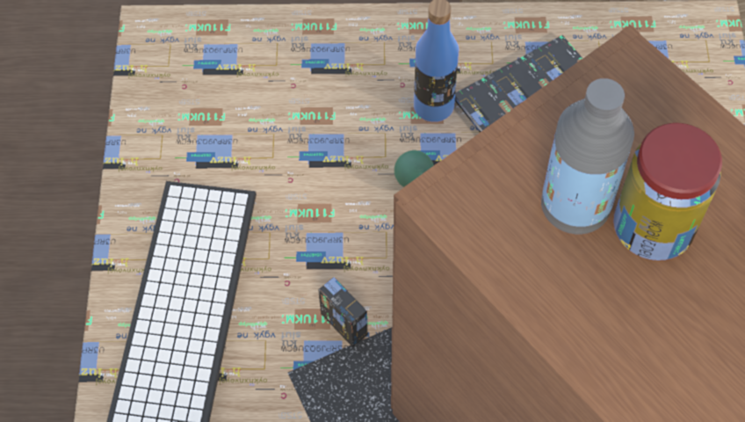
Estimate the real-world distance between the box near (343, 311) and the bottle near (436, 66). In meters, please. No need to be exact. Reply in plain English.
Straight-line distance, the box near (343, 311) to the bottle near (436, 66): 0.4 m.
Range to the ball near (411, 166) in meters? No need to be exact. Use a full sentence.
In this image, the depth of the ball near (411, 166) is roughly 1.8 m.
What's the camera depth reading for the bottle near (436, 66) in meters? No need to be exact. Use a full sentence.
Seen from the camera, the bottle near (436, 66) lies at a depth of 1.8 m.
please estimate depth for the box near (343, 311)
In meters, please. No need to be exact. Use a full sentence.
Measured from the camera, the box near (343, 311) is 1.6 m away.
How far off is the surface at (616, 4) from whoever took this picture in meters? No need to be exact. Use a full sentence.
From where the picture was taken, the surface at (616, 4) is about 2.0 m away.
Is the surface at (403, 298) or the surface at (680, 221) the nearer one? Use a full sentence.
Looking at the surface at (403, 298) and the surface at (680, 221), the camera sits closer to the surface at (680, 221).
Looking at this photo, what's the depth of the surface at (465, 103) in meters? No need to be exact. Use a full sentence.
The distance from the camera to the surface at (465, 103) is 1.9 m.
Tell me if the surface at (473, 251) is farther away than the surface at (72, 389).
Nope
